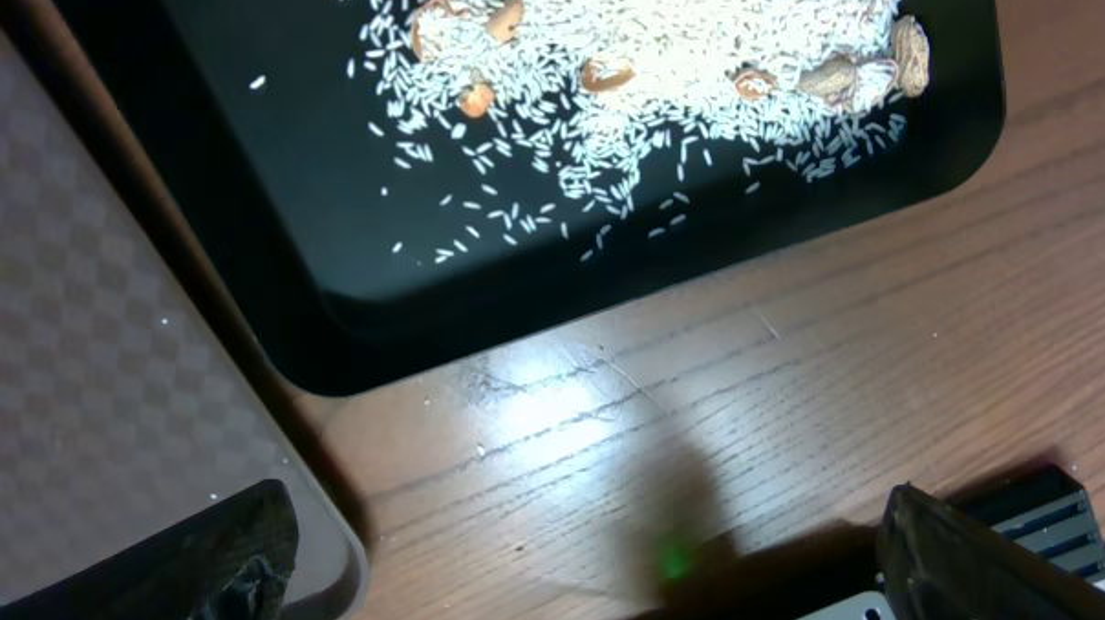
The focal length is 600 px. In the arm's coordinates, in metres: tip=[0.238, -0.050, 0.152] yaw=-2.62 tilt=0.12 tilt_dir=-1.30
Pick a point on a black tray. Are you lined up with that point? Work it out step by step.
Black tray: pixel (275, 167)
Spot straight below the gripper: (571, 286)
Gap right in the picture ≈ -0.117 m
Gap up in the picture ≈ 0.048 m
Picture right, in the arm's axes = (cos(yaw), sin(yaw)) = (cos(-2.62), sin(-2.62)) = (-0.867, -0.498)
Picture up, in the arm's axes = (-sin(yaw), cos(yaw)) = (0.498, -0.867)
Move = gap right × picture right + gap up × picture up = -0.117 × (-0.867, -0.498) + 0.048 × (0.498, -0.867) = (0.125, 0.017) m
Goal = tip + move = (0.238, -0.050) + (0.125, 0.017) = (0.363, -0.033) m
Distance to move = √(0.125² + 0.017²) = 0.126 m
Lined up (within 0.02 m)? 0.126 ≥ 0.02, so no
